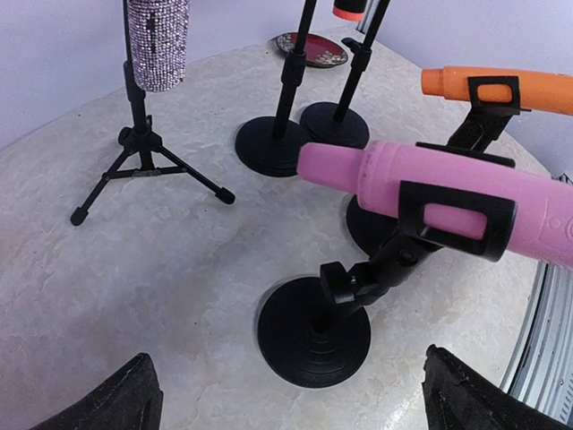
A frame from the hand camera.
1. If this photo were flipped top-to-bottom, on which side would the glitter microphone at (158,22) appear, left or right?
Left
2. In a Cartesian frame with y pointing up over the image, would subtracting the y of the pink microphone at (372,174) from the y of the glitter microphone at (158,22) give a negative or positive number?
Positive
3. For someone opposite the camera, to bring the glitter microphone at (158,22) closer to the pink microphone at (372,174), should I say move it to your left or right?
Left
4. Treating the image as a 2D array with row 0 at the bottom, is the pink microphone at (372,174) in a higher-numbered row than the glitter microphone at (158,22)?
No
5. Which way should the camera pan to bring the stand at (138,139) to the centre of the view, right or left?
Left
